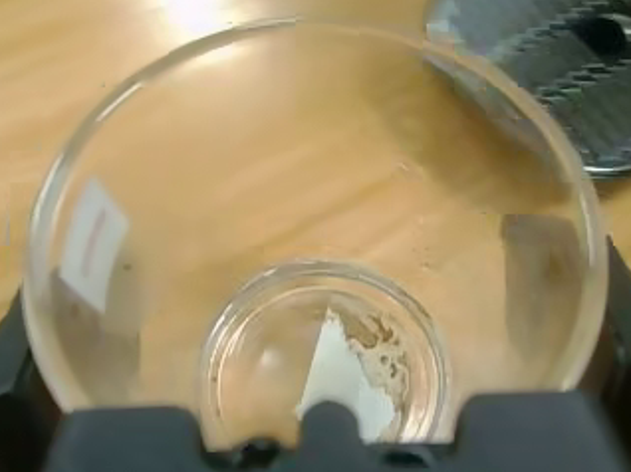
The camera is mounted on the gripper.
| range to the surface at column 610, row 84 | 176 mm |
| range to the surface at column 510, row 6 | 187 mm |
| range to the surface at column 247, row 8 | 212 mm |
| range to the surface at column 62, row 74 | 191 mm |
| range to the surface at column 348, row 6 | 217 mm |
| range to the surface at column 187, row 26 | 206 mm |
